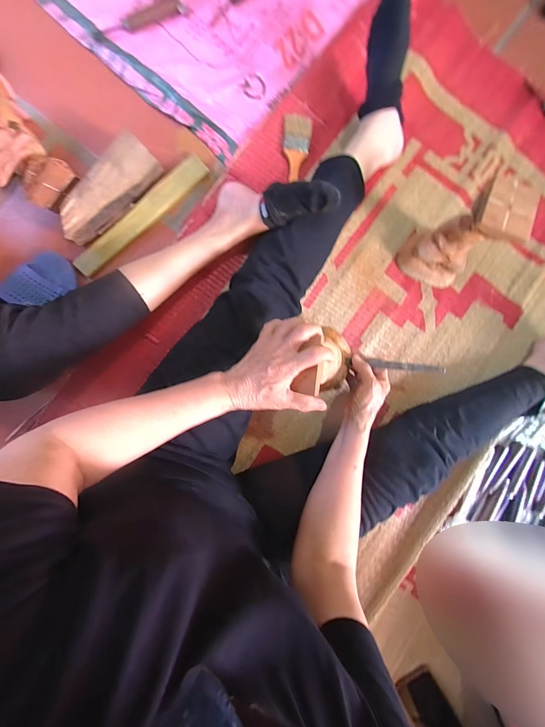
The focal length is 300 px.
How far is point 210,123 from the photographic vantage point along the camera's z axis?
526 mm

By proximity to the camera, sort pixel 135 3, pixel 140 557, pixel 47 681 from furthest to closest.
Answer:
pixel 135 3 > pixel 140 557 > pixel 47 681

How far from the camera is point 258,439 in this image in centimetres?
55.9

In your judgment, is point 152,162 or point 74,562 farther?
point 152,162

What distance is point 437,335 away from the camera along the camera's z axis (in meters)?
0.586

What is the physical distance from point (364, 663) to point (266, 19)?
3.008ft

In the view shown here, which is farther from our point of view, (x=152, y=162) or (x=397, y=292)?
(x=397, y=292)

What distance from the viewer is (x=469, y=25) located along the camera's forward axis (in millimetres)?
559

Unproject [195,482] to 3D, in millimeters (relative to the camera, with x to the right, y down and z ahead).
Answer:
(-100, 155, 384)

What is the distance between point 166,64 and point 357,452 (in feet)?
2.401

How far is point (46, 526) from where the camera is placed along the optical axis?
0.178 m

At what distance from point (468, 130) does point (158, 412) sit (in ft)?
2.477

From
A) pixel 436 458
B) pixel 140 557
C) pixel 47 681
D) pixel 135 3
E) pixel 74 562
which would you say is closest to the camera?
pixel 47 681

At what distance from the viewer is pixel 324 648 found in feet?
0.753

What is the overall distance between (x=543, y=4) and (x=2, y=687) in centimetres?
111.7

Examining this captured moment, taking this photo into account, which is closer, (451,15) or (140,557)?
(140,557)

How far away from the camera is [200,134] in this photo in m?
0.529

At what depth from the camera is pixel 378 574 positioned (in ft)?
1.859

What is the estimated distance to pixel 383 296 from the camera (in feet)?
1.885

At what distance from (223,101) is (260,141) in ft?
0.297

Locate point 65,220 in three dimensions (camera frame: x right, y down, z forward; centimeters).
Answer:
(-32.4, -22.4, 46.3)

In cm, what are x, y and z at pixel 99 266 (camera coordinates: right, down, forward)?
(-29.9, -16.7, 51.2)

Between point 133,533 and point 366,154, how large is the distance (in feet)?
2.012
